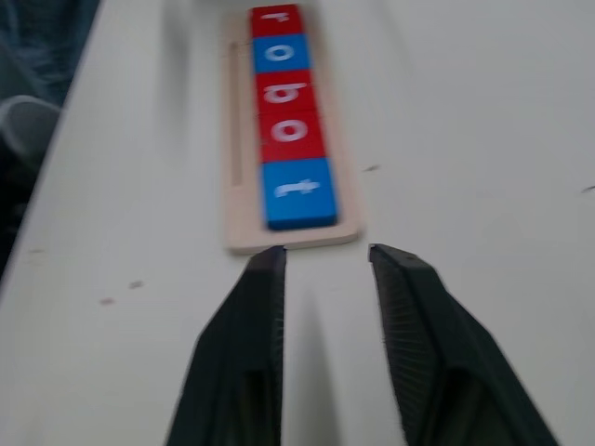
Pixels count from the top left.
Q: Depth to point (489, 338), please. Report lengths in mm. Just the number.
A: 64
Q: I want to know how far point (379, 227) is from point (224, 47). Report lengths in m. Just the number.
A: 0.149
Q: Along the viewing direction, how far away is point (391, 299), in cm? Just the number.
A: 8.3
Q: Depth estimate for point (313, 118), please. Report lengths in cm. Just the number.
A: 18.1
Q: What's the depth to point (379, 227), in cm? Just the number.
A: 15.5
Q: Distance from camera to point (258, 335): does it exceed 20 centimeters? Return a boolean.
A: False
